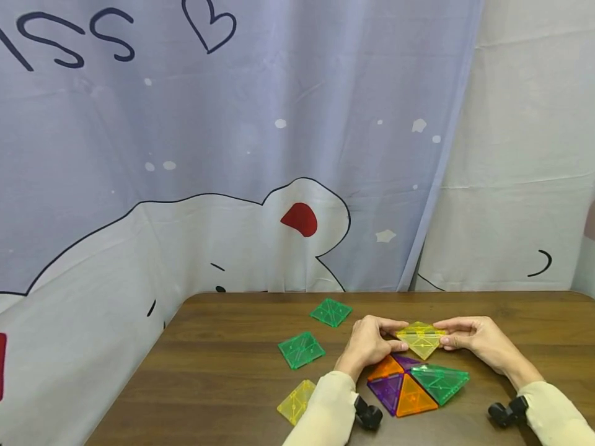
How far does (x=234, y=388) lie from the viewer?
1.912 feet

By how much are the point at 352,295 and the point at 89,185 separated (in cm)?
63.0

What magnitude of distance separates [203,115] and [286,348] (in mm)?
545

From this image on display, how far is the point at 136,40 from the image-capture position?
0.55 metres

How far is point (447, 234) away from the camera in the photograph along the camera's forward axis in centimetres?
65.4

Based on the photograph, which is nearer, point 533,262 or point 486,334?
point 486,334

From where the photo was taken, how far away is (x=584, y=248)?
663 millimetres

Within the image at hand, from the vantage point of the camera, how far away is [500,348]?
503 mm

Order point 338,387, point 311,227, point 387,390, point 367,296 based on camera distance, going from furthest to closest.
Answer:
point 367,296, point 311,227, point 387,390, point 338,387

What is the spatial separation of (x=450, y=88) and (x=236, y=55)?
394 mm

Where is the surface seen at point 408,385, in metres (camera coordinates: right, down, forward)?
(0.193, 0.313, 0.510)

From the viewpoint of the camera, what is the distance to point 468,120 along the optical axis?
1.770 ft

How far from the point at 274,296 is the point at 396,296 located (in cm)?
32.1

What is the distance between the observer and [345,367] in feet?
1.66

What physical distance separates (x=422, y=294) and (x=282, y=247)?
0.39 meters

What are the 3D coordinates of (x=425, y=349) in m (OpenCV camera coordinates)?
(0.255, 0.278, 0.581)

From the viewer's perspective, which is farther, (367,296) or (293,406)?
(367,296)

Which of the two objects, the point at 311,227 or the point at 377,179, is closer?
the point at 377,179

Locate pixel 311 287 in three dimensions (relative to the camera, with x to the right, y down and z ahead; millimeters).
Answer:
(39, 185, 790)

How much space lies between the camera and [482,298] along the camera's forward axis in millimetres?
716

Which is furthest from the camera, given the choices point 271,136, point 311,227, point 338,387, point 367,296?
point 367,296

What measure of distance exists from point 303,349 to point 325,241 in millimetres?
259

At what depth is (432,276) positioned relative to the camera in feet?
2.36
